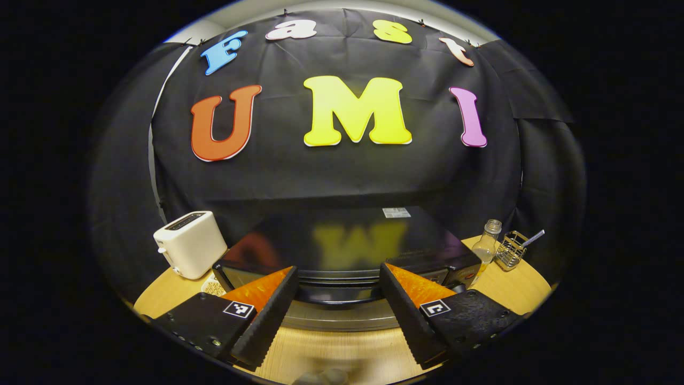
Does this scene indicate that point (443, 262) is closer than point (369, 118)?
Yes

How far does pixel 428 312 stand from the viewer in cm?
5.7

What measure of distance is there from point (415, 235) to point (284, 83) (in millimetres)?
582

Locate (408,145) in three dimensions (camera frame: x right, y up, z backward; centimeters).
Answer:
(20.4, 17.3, -46.4)

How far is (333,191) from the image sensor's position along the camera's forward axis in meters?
0.477

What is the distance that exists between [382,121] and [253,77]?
0.476 m

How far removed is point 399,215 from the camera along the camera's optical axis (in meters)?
0.271

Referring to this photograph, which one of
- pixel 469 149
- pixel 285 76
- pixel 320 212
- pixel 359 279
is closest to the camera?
pixel 359 279

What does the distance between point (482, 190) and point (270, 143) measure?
788mm

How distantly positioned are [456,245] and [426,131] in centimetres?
43.8

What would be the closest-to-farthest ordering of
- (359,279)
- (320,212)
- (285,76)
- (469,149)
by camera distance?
(359,279), (320,212), (285,76), (469,149)

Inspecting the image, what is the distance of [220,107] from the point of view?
1.301 ft

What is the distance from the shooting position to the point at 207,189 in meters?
0.439

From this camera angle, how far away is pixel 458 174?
0.490 metres

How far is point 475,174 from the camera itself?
1.615 ft

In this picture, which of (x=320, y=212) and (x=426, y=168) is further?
(x=426, y=168)

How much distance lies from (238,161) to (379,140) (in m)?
0.423

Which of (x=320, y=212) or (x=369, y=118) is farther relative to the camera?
(x=369, y=118)

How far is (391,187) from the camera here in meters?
0.486

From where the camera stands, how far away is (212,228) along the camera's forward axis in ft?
1.295

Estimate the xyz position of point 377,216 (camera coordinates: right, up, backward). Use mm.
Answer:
(60, -37, -272)

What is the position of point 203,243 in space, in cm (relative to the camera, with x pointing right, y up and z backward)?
(-37.2, -14.3, -33.6)

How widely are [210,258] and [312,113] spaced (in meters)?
0.556
